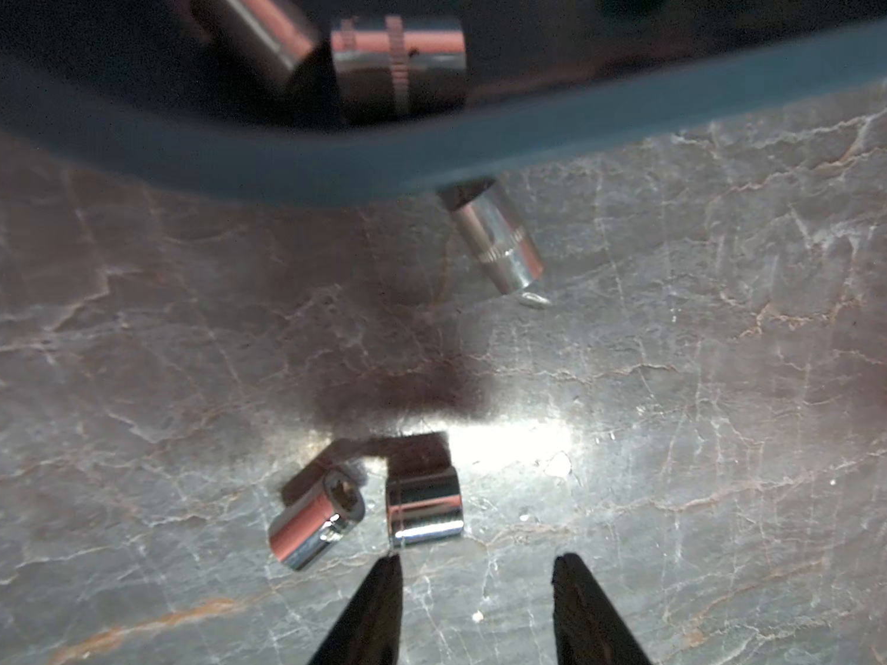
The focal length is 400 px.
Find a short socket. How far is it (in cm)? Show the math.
Location: (326, 510)
Endpoints: (297, 500), (335, 542)
Size in pixels = sqrt((335 - 297)^2 + (542 - 500)^2) = 57 px
True size: about 1.5 cm
Depth = focal length * true size / size in pixels = 400 * 1.5 / 57 = 10.5 cm
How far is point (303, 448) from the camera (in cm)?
11.5
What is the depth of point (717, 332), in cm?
13.2
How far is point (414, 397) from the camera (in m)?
0.117
